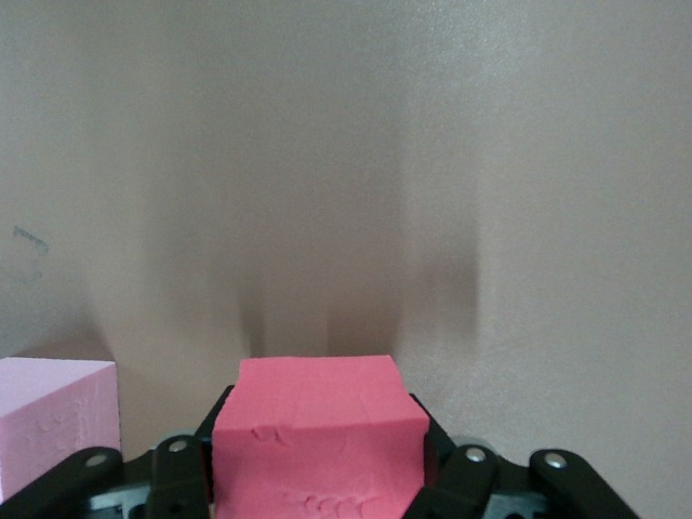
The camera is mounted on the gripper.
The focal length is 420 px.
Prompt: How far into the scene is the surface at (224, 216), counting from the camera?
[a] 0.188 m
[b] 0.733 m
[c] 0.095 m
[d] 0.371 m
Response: [a]

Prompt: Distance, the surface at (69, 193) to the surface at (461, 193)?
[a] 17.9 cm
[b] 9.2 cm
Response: [a]

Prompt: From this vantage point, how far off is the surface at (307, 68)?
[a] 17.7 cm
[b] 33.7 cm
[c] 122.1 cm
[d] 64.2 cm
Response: [a]

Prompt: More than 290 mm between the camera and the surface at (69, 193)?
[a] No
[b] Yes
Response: [a]

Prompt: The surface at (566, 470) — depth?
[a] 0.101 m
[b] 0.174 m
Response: [a]

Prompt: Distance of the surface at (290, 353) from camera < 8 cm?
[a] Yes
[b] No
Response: [b]

